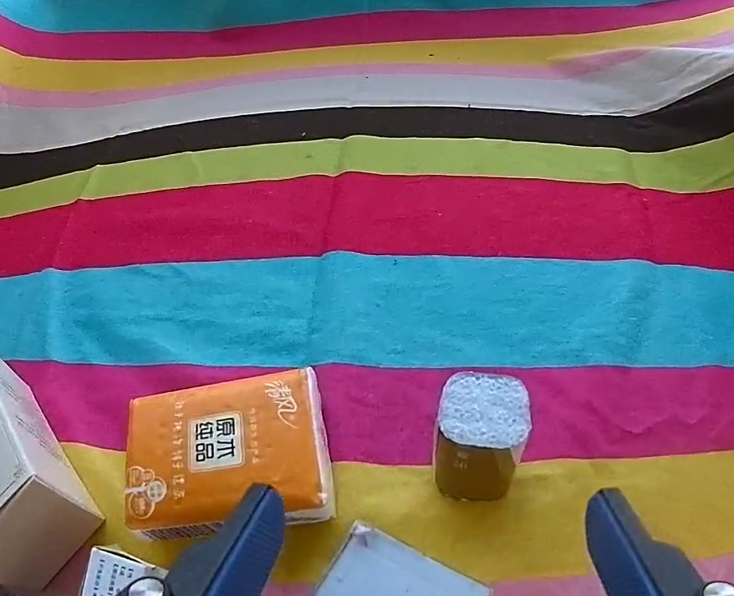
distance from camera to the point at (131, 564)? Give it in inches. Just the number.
5.1
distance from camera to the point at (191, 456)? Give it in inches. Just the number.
6.2
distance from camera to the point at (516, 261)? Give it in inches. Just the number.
9.3
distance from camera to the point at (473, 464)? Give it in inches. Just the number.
5.6
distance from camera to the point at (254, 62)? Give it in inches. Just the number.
16.7
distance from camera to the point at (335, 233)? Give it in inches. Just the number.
10.2
